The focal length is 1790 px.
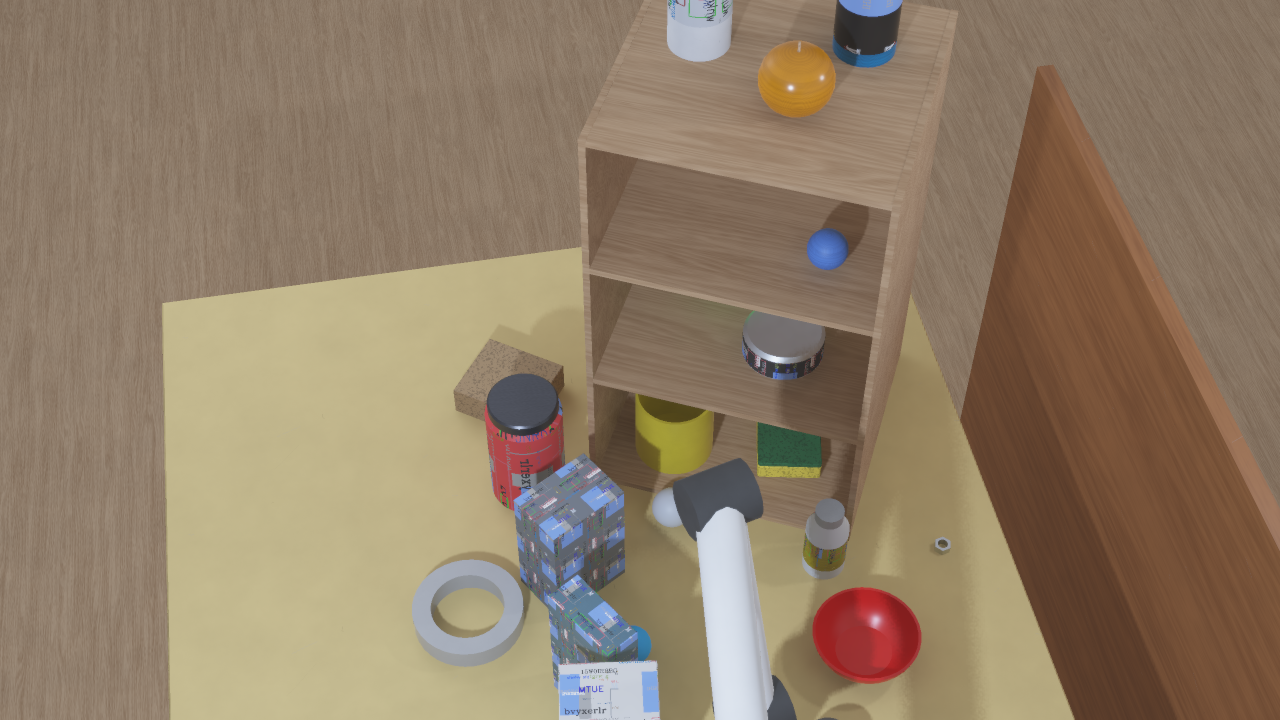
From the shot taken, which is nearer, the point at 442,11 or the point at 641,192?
the point at 641,192

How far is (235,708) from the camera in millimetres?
1793

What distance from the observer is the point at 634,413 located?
2.028m

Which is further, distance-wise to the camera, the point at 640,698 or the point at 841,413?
the point at 841,413

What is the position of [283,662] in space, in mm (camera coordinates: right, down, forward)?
(-364, 309, 1827)

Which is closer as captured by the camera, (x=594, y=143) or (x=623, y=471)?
(x=594, y=143)

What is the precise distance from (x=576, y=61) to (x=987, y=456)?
148.2cm

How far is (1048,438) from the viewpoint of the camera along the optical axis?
2279 mm

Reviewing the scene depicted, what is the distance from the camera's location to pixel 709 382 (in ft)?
6.046

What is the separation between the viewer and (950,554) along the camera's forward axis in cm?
191.2

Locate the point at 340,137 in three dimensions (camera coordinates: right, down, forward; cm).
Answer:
(-58.8, -43.7, 351.5)

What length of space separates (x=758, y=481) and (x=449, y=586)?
1.174 feet

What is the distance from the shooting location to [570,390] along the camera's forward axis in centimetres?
205.9

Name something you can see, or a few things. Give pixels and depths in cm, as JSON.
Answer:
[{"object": "box", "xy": [571, 529], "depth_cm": 176.1}, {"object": "bowl", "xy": [866, 635], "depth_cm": 184.3}]

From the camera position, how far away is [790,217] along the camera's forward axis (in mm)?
1764

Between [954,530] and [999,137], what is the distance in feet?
5.700

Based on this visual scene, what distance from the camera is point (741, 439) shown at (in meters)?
2.004

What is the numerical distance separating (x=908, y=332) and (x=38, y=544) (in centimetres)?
154.1
